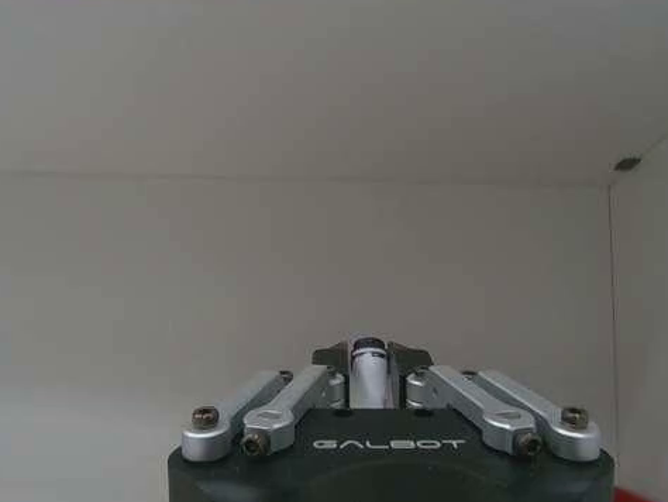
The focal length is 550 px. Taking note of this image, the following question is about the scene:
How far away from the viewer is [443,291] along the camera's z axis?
14.88 inches

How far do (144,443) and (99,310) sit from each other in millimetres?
100

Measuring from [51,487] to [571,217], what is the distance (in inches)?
15.98

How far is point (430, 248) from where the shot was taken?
384mm

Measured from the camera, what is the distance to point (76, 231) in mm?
417

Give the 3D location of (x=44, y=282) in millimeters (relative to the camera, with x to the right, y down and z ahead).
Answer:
(-216, 24, 414)

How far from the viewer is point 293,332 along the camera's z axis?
1.274ft

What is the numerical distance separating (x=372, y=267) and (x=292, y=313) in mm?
65

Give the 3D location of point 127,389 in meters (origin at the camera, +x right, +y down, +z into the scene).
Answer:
(-0.146, 0.098, 0.394)

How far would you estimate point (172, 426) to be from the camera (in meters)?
0.39

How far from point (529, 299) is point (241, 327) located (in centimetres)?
19.9

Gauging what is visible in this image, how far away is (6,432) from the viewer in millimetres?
400

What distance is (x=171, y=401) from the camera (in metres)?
0.39

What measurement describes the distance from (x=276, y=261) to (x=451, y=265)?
0.404ft

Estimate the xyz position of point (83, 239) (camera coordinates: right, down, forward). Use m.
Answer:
(-0.188, -0.009, 0.415)

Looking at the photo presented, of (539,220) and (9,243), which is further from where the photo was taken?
(9,243)

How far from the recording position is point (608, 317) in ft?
1.18

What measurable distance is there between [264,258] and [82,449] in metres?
0.18

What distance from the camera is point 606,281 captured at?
36.3 cm
